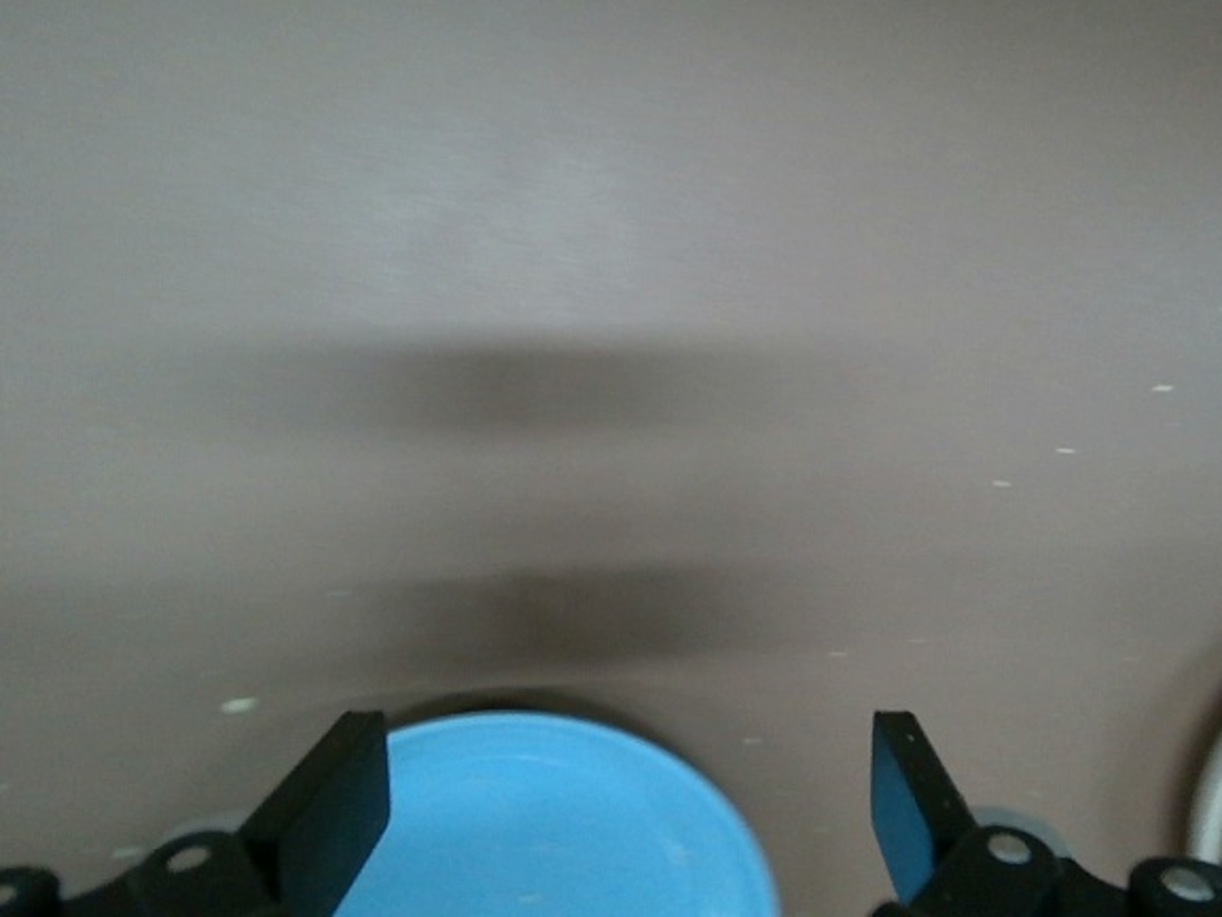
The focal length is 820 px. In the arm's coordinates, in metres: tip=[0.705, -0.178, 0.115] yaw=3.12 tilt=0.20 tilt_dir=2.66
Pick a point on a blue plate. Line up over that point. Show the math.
Blue plate: at (551, 843)
Going straight down, the gripper lands at: (590, 533)
Error right in the picture ~ -0.020 m
Error up in the picture ~ -0.112 m
Picture right, in the arm's axes = (cos(yaw), sin(yaw)) = (cos(3.12), sin(3.12)) = (-1.000, 0.022)
Picture up, in the arm's axes = (-sin(yaw), cos(yaw)) = (-0.022, -1.000)
Move = error right * picture right + error up * picture up = -0.020 * (-1.000, 0.022) + (-0.112) * (-0.022, -1.000) = (0.022, 0.112) m
Goal = tip + move = (0.705, -0.178) + (0.022, 0.112) = (0.727, -0.066) m
Length of the move = sqrt(0.022**2 + 0.112**2) = 0.114 m
Lined up already (within 0.02 m)? 0.114 >= 0.02, so no
